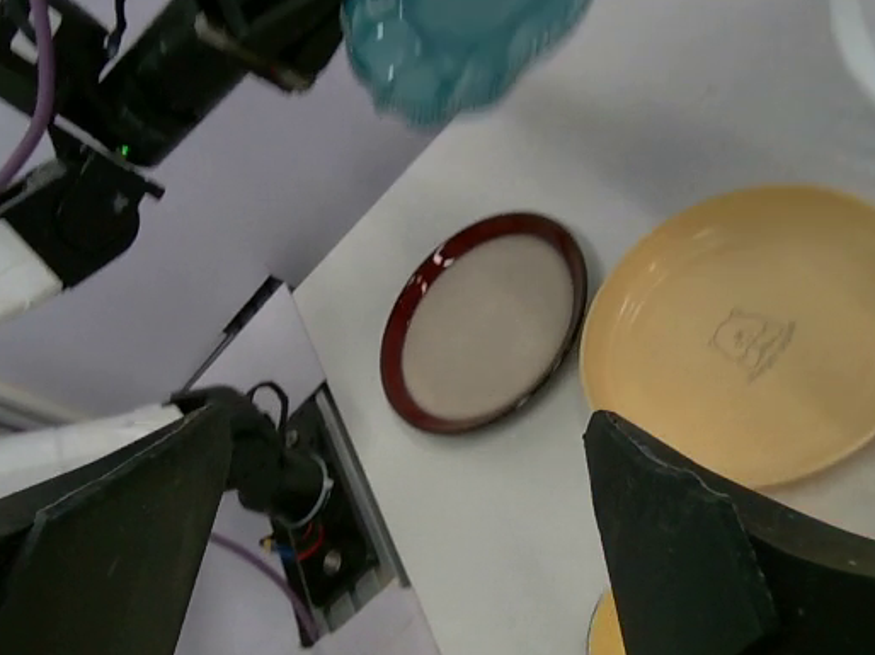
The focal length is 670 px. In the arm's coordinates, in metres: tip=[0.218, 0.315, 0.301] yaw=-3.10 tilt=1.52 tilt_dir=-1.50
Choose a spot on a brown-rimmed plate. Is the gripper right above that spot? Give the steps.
Brown-rimmed plate: at (486, 324)
Where the gripper would land: (771, 647)
Offset right in the image ≈ -0.150 m
Offset up in the image ≈ 0.269 m
Image right, in the arm's axes = (cos(yaw), sin(yaw)) = (cos(-3.10), sin(-3.10)) = (-0.999, -0.042)
Image up, in the arm's axes = (-sin(yaw), cos(yaw)) = (0.042, -0.999)
Move = offset right · image right + offset up · image up = -0.150 · (-0.999, -0.042) + 0.269 · (0.042, -0.999) = (0.161, -0.262) m
Goal = tip + move = (0.218, 0.315) + (0.161, -0.262) = (0.379, 0.053) m
Distance to move = √(0.161² + (-0.262)²) = 0.308 m
Lined up (within 0.02 m)? 0.308 ≥ 0.02, so no
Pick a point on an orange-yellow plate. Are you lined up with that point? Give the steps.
Orange-yellow plate: at (766, 334)
Where the gripper would land: (771, 647)
Offset right in the image ≈ 0.046 m
Offset up in the image ≈ 0.170 m
Image right, in the arm's axes = (cos(yaw), sin(yaw)) = (cos(-3.10), sin(-3.10)) = (-0.999, -0.042)
Image up, in the arm's axes = (-sin(yaw), cos(yaw)) = (0.042, -0.999)
Move = offset right · image right + offset up · image up = 0.046 · (-0.999, -0.042) + 0.170 · (0.042, -0.999) = (-0.039, -0.172) m
Goal = tip + move = (0.218, 0.315) + (-0.039, -0.172) = (0.179, 0.143) m
Distance to move = √((-0.039)² + (-0.172)²) = 0.176 m
Lined up (within 0.02 m)? 0.176 ≥ 0.02, so no
